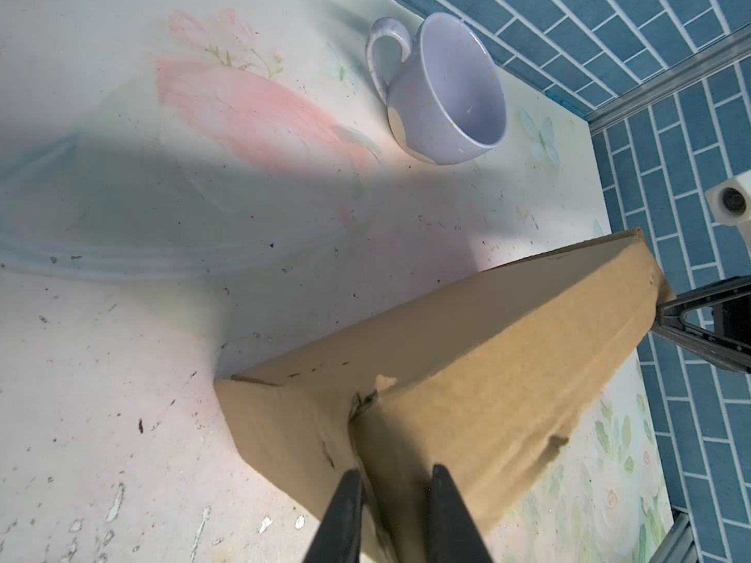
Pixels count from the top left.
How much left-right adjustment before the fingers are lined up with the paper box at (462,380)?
Right 2.1 cm.
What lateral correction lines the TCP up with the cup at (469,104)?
Right 7.9 cm.
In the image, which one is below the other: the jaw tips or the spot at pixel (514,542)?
The spot at pixel (514,542).
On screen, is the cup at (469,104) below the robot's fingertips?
No.
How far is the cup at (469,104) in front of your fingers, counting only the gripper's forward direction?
33.7 cm.
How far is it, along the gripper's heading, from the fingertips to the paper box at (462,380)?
1.9 cm.
